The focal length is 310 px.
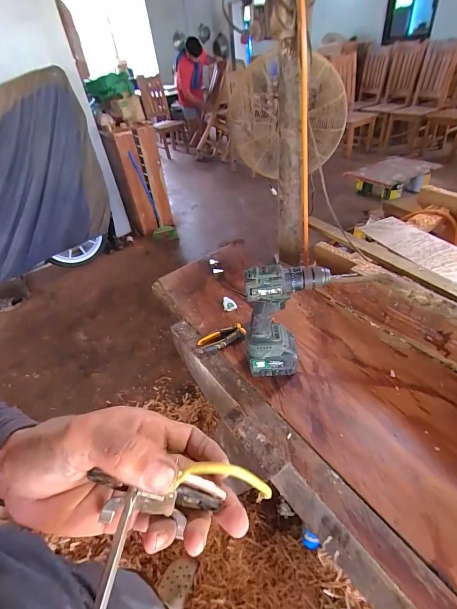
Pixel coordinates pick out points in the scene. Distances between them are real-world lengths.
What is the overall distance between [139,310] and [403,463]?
192.2 cm

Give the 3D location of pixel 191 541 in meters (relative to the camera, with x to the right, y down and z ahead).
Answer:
(-0.022, 0.138, 0.179)

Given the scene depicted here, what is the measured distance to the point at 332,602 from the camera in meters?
0.719

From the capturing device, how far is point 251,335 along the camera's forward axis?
0.653 m

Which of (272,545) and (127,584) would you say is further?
(272,545)

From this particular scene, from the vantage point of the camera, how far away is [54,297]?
2.229 metres

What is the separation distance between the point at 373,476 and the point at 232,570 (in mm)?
735

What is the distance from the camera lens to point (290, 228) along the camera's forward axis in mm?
1106

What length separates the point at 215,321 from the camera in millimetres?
876

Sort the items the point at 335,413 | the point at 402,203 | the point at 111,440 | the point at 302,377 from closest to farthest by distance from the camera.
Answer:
the point at 111,440, the point at 335,413, the point at 302,377, the point at 402,203

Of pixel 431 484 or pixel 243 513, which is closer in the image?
pixel 243 513

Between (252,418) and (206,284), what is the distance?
0.512 meters

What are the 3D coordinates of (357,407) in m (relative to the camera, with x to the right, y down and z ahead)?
(0.263, 0.211, 0.626)

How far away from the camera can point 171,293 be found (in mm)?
1002

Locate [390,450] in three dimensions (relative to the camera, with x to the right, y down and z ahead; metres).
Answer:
(0.293, 0.264, 0.556)

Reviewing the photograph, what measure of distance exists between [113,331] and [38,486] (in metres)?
1.926

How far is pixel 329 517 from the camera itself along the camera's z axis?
51.5cm

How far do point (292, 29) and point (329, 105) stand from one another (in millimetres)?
646

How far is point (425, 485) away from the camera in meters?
0.507

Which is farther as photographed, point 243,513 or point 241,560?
point 241,560

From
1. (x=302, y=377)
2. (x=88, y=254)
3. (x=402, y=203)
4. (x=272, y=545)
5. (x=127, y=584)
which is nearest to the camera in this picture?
(x=127, y=584)

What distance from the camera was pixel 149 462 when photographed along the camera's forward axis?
0.180 m

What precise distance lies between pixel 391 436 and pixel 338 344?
23.6 centimetres
